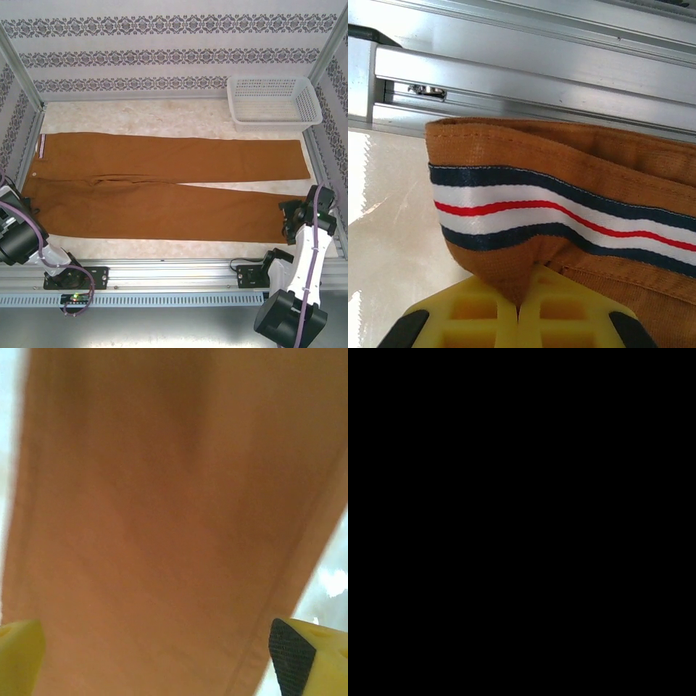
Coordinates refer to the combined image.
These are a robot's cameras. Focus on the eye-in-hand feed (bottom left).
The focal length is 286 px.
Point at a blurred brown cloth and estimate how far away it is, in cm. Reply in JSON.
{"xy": [157, 492], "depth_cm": 15.6}
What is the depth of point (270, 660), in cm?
15.8
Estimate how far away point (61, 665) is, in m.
0.221
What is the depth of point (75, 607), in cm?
20.0
